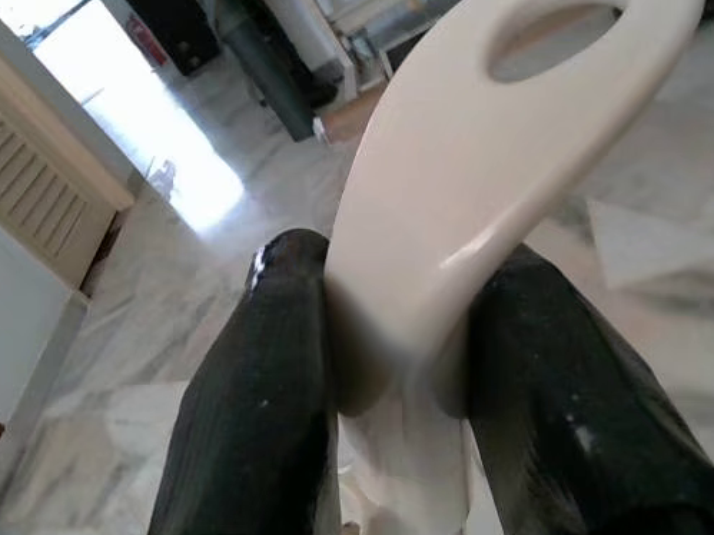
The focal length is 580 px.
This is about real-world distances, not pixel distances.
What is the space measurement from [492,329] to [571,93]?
0.027 m

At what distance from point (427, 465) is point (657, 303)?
934 millimetres

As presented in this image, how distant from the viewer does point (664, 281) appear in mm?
926

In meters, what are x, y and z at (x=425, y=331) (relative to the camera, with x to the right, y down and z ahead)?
(0.008, 0.007, 0.065)

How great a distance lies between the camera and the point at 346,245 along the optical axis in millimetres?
73

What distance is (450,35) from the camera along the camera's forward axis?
0.073 metres

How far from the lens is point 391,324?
67 mm

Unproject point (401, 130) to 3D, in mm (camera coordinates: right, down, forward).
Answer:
(5, -17, 71)

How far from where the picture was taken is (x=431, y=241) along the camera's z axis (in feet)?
0.208

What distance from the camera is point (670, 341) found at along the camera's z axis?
0.867 metres

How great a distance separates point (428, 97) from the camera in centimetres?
7.0

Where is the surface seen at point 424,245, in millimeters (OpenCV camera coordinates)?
(7, -2, 64)

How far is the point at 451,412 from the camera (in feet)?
0.264

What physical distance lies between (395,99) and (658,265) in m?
0.999

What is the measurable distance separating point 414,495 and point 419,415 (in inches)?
1.11

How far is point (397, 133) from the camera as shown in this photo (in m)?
0.071
